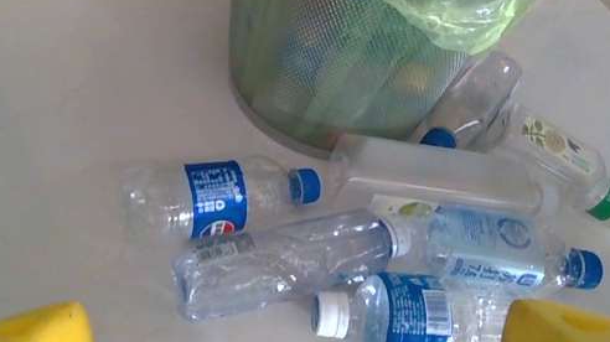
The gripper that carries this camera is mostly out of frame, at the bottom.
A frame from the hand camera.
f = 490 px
**Question:** How should I move, left or right, to get my gripper in line with the blue-labelled bottle at (412,320)? Tell me briefly.
**Answer:** It's right for the blue-labelled bottle at (412,320).

**Question:** Robot, how far forward along the gripper's pointing direction is the blue-labelled bottle at (412,320) from your fingertips? Answer in m. Tell me briefly.
**Answer:** 0.170 meters more.

